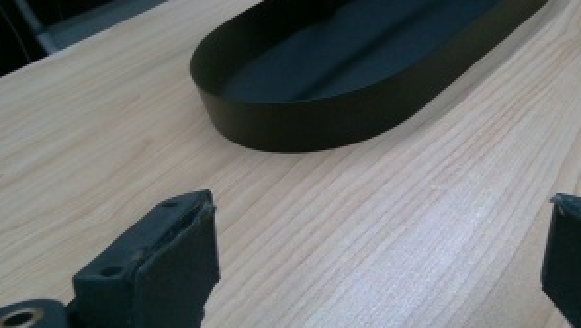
(1) In this picture, how far from the camera is the tray located at (315, 127)? (Unit: meters)
Solution: about 0.214 metres
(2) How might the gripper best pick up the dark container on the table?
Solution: Pinch one of its thin upright walls between the fingers and lift gently.
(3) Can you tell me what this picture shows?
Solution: A dark, shallow, open container with a rounded end sits on a light wood-grain table, with two black gripper fingers in the foreground.
(4) What's the distance to the point at (194, 112) from the camera position? (Unit: meters)
Solution: about 0.287 metres
(5) I'd like to know how much farther the point at (100, 20) is than the point at (513, 137) from where the camera is. (Unit: meters)
Solution: about 1.162 metres
(6) whats closer to the camera the point at (513, 252) or the point at (327, 43)
Solution: the point at (513, 252)
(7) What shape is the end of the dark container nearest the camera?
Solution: Rounded, like a half circle
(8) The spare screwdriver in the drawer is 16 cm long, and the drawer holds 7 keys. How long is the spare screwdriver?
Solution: The spare screwdriver is 16 cm long.
